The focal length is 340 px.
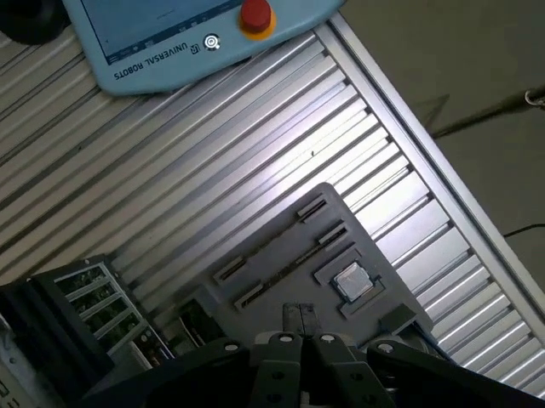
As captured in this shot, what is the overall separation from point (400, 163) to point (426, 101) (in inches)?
27.89

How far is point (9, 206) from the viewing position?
37.1 cm

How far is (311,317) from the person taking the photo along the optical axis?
0.15 meters

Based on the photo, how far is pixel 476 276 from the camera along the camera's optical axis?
37.6cm

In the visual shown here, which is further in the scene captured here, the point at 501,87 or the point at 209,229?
the point at 501,87

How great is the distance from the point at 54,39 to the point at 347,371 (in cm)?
44.3

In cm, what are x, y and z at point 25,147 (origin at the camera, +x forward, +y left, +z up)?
(37.0, 27.6, 6.7)

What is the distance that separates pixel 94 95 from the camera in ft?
1.21

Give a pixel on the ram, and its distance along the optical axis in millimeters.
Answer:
(271,240), 363 millimeters

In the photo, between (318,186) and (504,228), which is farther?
(504,228)

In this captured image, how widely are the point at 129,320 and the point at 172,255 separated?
0.08 metres

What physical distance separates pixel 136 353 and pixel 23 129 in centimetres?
27.4

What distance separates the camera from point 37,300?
237mm

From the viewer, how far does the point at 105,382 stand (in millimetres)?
264

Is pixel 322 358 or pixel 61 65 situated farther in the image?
pixel 61 65

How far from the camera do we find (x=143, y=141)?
1.213ft

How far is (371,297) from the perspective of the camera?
360mm

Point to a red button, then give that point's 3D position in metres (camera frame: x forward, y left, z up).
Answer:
(255,16), at (0.308, 0.016, 0.177)

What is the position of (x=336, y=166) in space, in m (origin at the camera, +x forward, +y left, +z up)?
(0.371, -0.070, 0.046)
